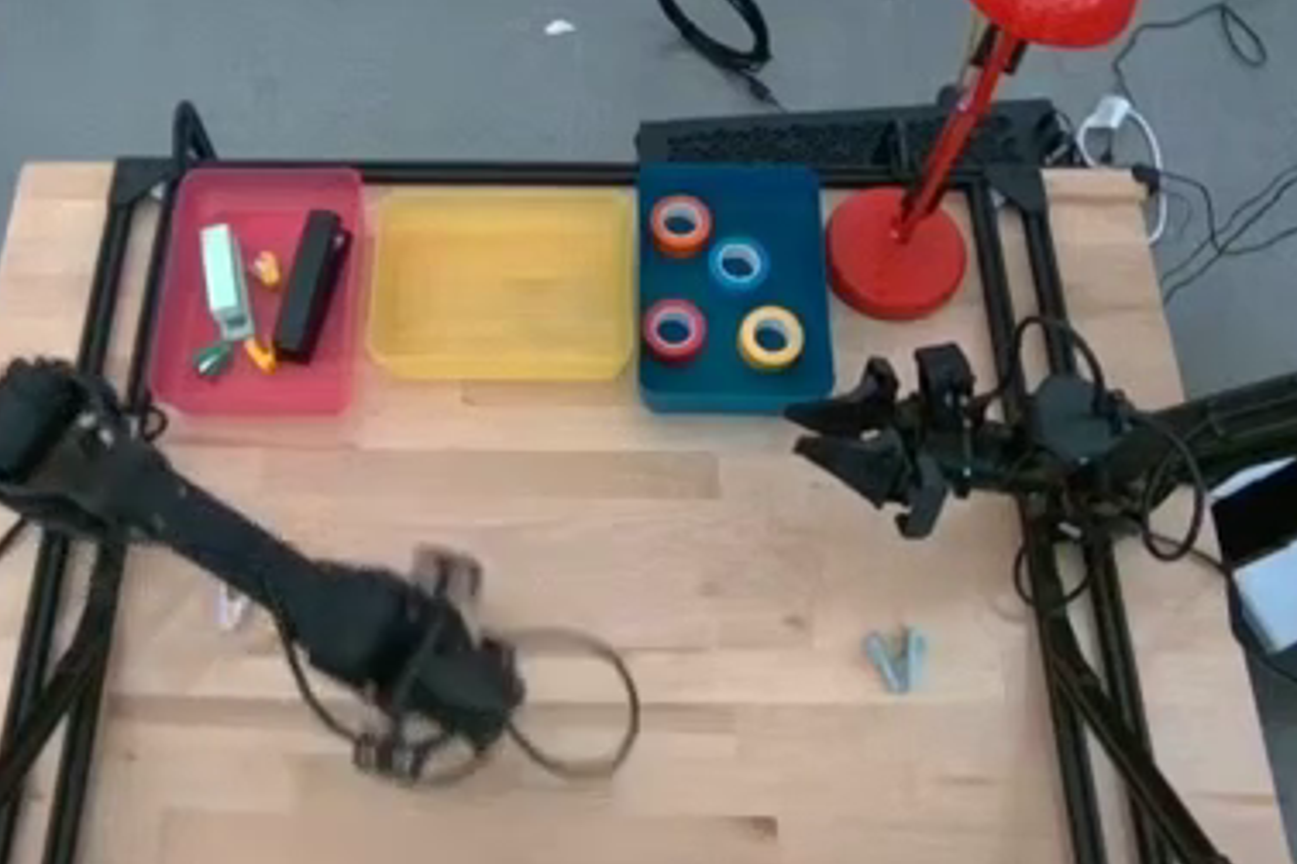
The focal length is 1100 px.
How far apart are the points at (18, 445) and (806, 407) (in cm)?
57.7
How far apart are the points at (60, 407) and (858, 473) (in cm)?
57.3
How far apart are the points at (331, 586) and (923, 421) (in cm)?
46.7
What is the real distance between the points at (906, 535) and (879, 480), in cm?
5.1
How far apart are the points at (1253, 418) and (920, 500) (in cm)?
25.4
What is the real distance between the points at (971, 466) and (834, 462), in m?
0.108
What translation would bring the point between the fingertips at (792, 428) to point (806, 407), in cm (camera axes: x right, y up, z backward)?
1.5, 1.5, -1.6
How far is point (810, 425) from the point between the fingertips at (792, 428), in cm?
3.0
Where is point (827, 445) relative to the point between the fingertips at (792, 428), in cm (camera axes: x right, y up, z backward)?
2.0, -1.1, 3.0
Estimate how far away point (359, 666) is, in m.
0.712
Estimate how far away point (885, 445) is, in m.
0.830
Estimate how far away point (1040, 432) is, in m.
0.794
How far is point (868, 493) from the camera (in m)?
0.852
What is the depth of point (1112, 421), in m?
0.792
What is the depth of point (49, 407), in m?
0.678
